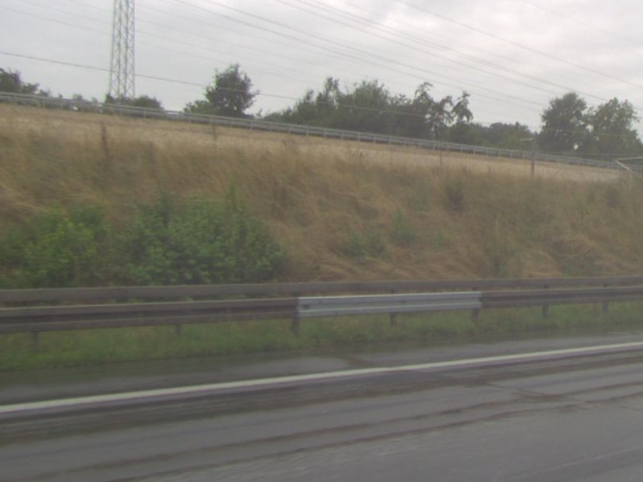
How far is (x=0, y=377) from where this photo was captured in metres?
11.2

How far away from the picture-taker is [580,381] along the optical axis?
9062 millimetres

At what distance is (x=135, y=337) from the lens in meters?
12.4

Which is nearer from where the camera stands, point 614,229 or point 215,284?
point 215,284

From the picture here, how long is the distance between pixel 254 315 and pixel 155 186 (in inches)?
264

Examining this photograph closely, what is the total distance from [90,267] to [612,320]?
33.9ft

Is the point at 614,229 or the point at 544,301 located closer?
the point at 544,301

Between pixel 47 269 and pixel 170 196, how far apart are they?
2934mm

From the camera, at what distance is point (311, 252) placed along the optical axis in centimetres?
1835

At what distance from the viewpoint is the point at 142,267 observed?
15.3 m

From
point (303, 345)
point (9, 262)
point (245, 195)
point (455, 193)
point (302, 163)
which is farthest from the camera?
point (455, 193)

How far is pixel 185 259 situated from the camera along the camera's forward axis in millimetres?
15759

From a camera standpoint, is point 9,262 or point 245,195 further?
point 245,195

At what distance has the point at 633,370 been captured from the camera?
10.1 meters

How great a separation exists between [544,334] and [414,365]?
6.75 metres

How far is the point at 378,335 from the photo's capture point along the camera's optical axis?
14192mm

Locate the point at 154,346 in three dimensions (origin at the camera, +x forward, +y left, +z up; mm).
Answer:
(12217, 2258, -1404)

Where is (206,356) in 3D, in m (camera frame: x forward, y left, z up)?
(12.44, 1.58, -1.57)

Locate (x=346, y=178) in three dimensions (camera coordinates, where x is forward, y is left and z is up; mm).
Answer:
(22968, -705, 1601)

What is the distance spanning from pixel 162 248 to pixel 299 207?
5515 millimetres

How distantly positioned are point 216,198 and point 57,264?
3614mm

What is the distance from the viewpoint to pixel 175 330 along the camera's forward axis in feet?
42.3

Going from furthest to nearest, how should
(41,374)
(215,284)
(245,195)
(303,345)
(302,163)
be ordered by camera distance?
(302,163), (245,195), (215,284), (303,345), (41,374)
